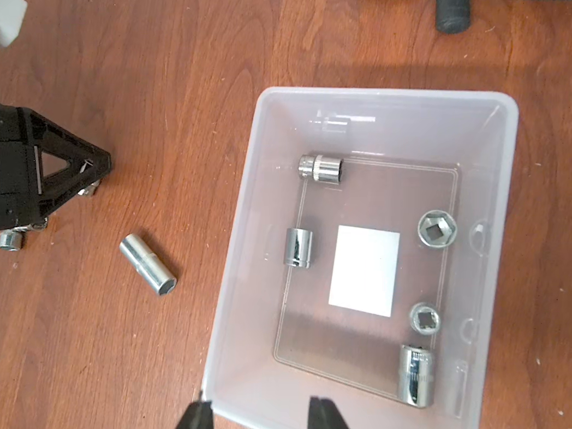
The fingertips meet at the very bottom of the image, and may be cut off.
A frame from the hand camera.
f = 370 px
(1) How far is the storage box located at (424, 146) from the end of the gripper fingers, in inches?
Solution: 6.1 inches
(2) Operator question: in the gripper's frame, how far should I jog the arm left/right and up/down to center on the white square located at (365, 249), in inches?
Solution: right by 2.3 inches / down by 1.0 inches
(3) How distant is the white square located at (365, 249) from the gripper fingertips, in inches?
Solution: 5.6 inches
